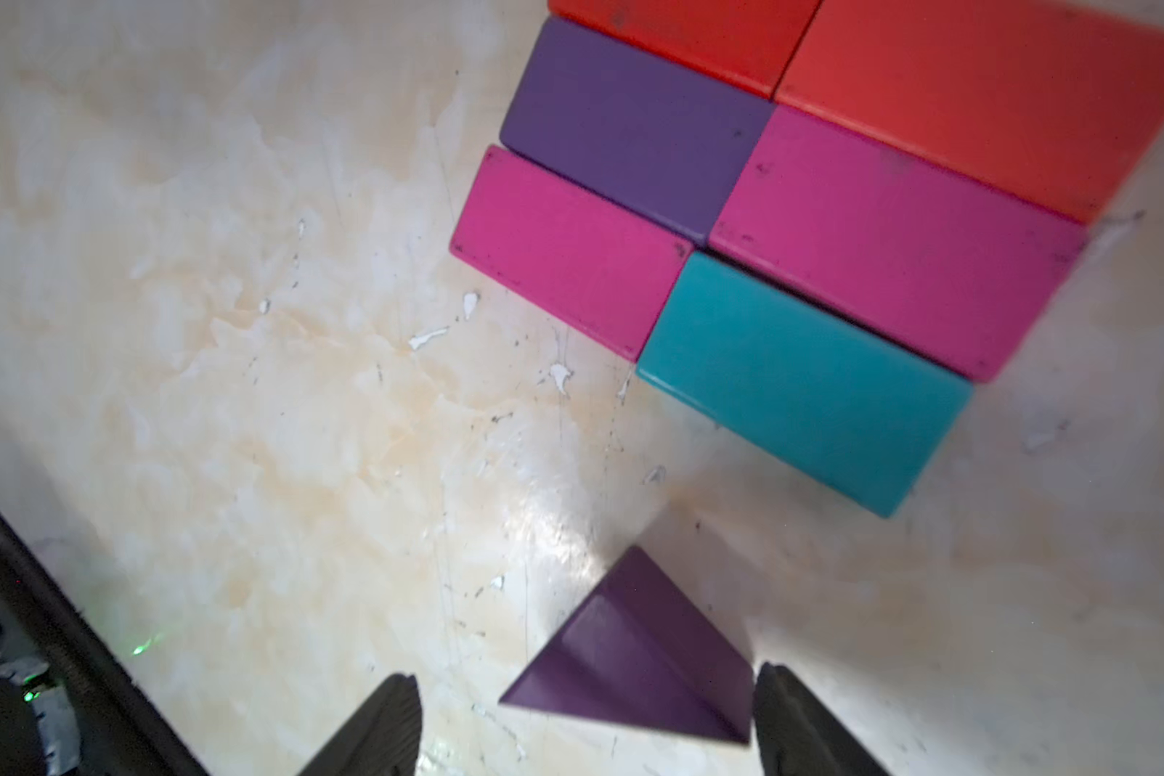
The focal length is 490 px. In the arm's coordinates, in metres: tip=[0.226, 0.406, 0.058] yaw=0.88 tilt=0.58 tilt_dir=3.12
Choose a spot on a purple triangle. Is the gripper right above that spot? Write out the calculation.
Purple triangle: at (637, 663)
Spot straight below the gripper: (607, 668)
Error right in the picture ≈ 0.006 m
Error up in the picture ≈ 0.002 m
Picture right, in the arm's axes = (cos(yaw), sin(yaw)) = (cos(0.88), sin(0.88)) = (0.637, 0.771)
Picture up, in the arm's axes = (-sin(yaw), cos(yaw)) = (-0.771, 0.637)
Move = error right × picture right + error up × picture up = 0.006 × (0.637, 0.771) + 0.002 × (-0.771, 0.637) = (0.002, 0.006) m
Target = tip + move = (0.226, 0.406) + (0.002, 0.006) = (0.228, 0.412) m
Distance to move = √(0.002² + 0.006²) = 0.006 m
Lined up (within 0.02 m)? 0.006 < 0.02, so yes
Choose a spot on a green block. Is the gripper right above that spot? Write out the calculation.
Green block: at (836, 401)
Spot straight below the gripper: (607, 668)
Error right in the picture ≈ 0.044 m
Error up in the picture ≈ 0.055 m
Picture right, in the arm's axes = (cos(yaw), sin(yaw)) = (cos(0.88), sin(0.88)) = (0.637, 0.771)
Picture up, in the arm's axes = (-sin(yaw), cos(yaw)) = (-0.771, 0.637)
Move = error right × picture right + error up × picture up = 0.044 × (0.637, 0.771) + 0.055 × (-0.771, 0.637) = (-0.014, 0.069) m
Target = tip + move = (0.226, 0.406) + (-0.014, 0.069) = (0.212, 0.475) m
Distance to move = √((-0.014)² + 0.069²) = 0.070 m
Lined up (within 0.02 m)? 0.070 ≥ 0.02, so no
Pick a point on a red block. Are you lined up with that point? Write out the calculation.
Red block: at (1030, 95)
Spot straight below the gripper: (607, 668)
Error right in the picture ≈ 0.074 m
Error up in the picture ≈ 0.105 m
Picture right, in the arm's axes = (cos(yaw), sin(yaw)) = (cos(0.88), sin(0.88)) = (0.637, 0.771)
Picture up, in the arm's axes = (-sin(yaw), cos(yaw)) = (-0.771, 0.637)
Move = error right × picture right + error up × picture up = 0.074 × (0.637, 0.771) + 0.105 × (-0.771, 0.637) = (-0.034, 0.124) m
Target = tip + move = (0.226, 0.406) + (-0.034, 0.124) = (0.192, 0.530) m
Distance to move = √((-0.034)² + 0.124²) = 0.129 m
Lined up (within 0.02 m)? 0.129 ≥ 0.02, so no
